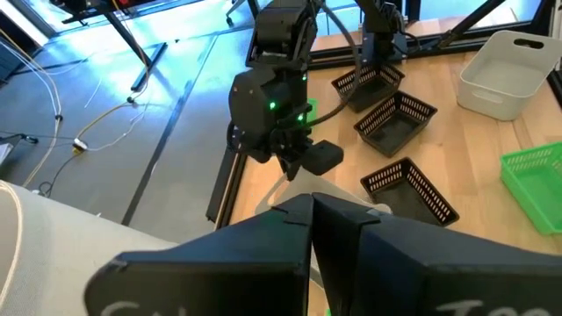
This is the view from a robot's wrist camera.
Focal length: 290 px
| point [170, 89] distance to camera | 2.46 meters |
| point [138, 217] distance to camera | 1.73 meters |
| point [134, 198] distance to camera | 1.83 meters |
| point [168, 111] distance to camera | 2.28 meters |
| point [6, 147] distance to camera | 2.30 meters |
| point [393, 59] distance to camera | 0.82 meters |
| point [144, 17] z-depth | 3.58 meters |
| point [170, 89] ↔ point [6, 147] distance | 1.39 meters |
